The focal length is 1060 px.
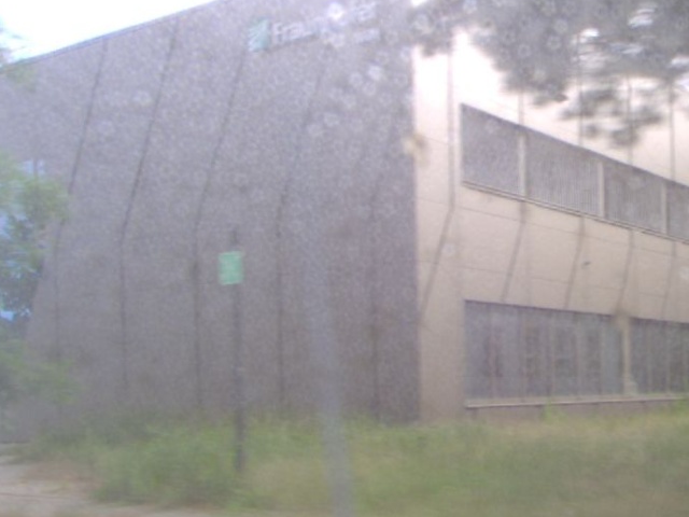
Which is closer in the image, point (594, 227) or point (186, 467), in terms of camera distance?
point (186, 467)

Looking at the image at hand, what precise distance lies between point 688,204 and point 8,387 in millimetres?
24872

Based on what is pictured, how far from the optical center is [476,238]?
23021 millimetres

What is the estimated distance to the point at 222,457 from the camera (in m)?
14.9

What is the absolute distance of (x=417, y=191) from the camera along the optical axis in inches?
860

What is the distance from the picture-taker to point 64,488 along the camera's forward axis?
1716cm

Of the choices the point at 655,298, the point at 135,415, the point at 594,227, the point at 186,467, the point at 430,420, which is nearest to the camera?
the point at 186,467

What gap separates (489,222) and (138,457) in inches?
391

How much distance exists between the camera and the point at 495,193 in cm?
2377

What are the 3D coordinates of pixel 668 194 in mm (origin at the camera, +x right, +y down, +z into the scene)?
(9589, -1929, 30816)

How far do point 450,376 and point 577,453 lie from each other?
587 centimetres

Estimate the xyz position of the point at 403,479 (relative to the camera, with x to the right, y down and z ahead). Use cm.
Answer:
(74, 269, 1332)

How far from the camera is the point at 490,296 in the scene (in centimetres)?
2335

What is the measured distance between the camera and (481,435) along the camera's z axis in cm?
1920

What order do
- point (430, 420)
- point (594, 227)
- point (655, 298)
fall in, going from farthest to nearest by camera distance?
point (655, 298) → point (594, 227) → point (430, 420)

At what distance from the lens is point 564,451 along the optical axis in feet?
56.4

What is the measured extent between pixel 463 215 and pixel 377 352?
339cm

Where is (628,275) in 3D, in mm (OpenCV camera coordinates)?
(7690, 340, 28210)

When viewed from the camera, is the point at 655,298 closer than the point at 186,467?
No

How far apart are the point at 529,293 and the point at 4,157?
614 inches

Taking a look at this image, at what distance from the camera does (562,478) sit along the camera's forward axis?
1418 cm

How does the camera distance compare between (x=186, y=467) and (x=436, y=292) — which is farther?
(x=436, y=292)

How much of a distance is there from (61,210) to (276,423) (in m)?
9.65
